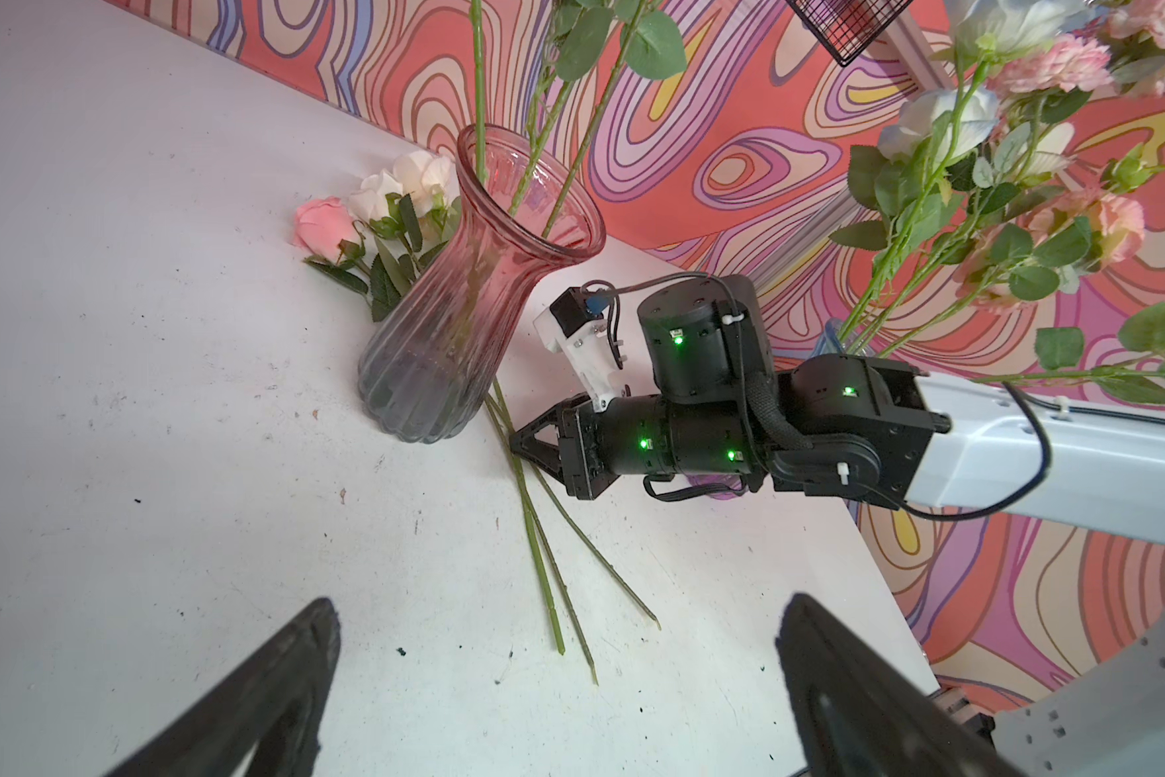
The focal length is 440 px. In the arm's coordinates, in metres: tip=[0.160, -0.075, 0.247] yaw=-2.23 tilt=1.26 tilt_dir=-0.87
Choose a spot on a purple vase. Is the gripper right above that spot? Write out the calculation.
Purple vase: at (434, 351)
Where the gripper would land: (307, 736)
Error right in the picture ≈ -0.004 m
Error up in the picture ≈ 0.188 m
Picture right, in the arm's axes = (cos(yaw), sin(yaw)) = (cos(-2.23), sin(-2.23)) = (-0.612, -0.790)
Picture up, in the arm's axes = (-sin(yaw), cos(yaw)) = (0.790, -0.612)
Move = error right × picture right + error up × picture up = -0.004 × (-0.612, -0.790) + 0.188 × (0.790, -0.612) = (0.151, -0.112) m
Goal = tip + move = (0.160, -0.075) + (0.151, -0.112) = (0.311, -0.187) m
Length of the move = √(0.151² + (-0.112)²) = 0.188 m
Lined up (within 0.02 m)? 0.188 ≥ 0.02, so no
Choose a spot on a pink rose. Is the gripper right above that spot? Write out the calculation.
Pink rose: at (323, 224)
Where the gripper would land: (307, 736)
Error right in the picture ≈ -0.107 m (as if seen from straight overhead; perspective puts the point's pixel right of the landing spot)
Error up in the picture ≈ 0.329 m
Picture right, in the arm's axes = (cos(yaw), sin(yaw)) = (cos(-2.23), sin(-2.23)) = (-0.612, -0.790)
Picture up, in the arm's axes = (-sin(yaw), cos(yaw)) = (0.790, -0.612)
Move = error right × picture right + error up × picture up = -0.107 × (-0.612, -0.790) + 0.329 × (0.790, -0.612) = (0.325, -0.117) m
Goal = tip + move = (0.160, -0.075) + (0.325, -0.117) = (0.485, -0.192) m
Length of the move = √(0.325² + (-0.117)²) = 0.345 m
Lined up (within 0.02 m)? 0.345 ≥ 0.02, so no
